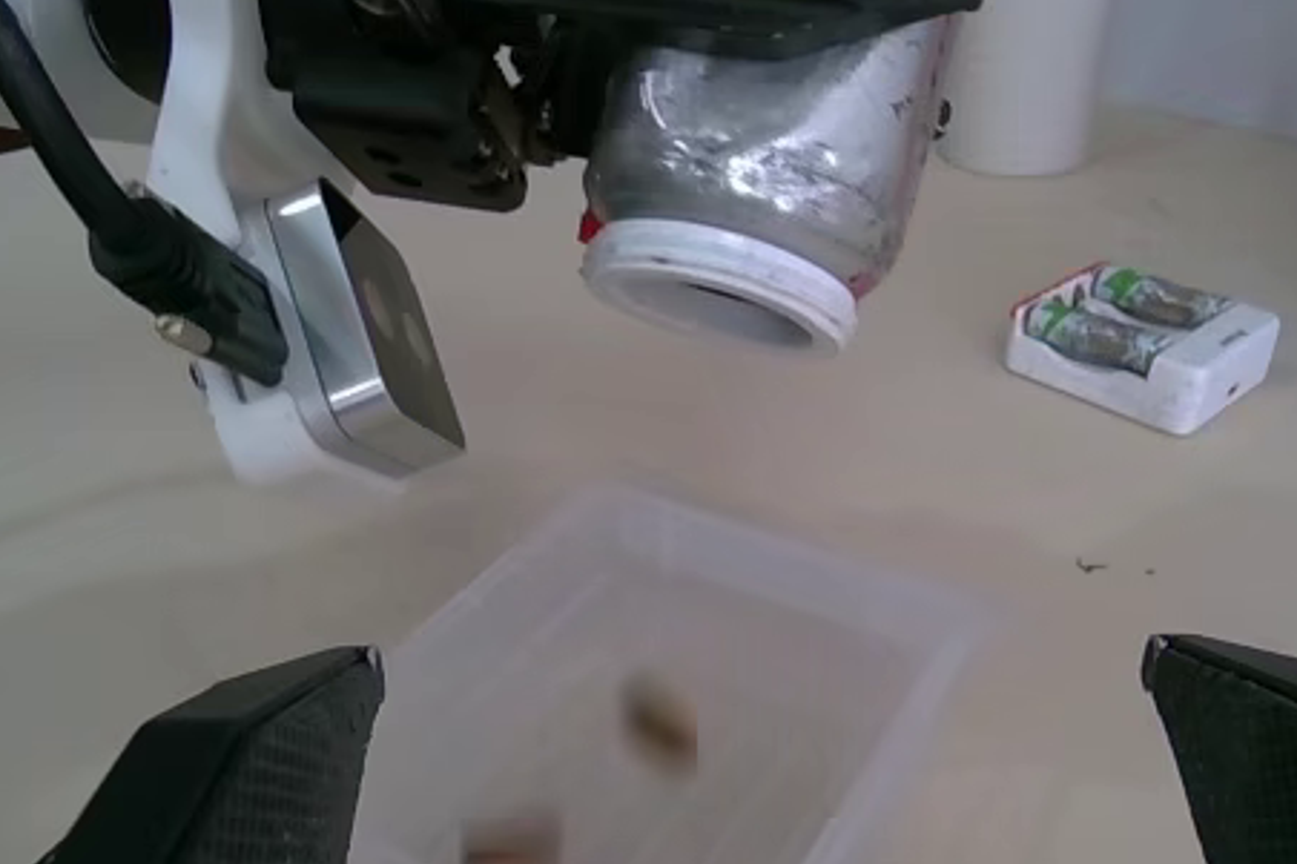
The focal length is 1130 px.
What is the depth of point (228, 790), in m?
0.07
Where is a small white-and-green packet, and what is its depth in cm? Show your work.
Location: (1146, 345)
Edges: (1014, 310), (1259, 384)
Size in the image = sqrt((1259 - 1014)^2 + (384 - 310)^2) = 256 px
True size ≈ 8.8 cm
Depth = focal length * true size / size in the image = 1130 * 8.8 / 256 = 38.8 cm
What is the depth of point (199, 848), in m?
0.07
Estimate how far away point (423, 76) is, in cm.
16.4
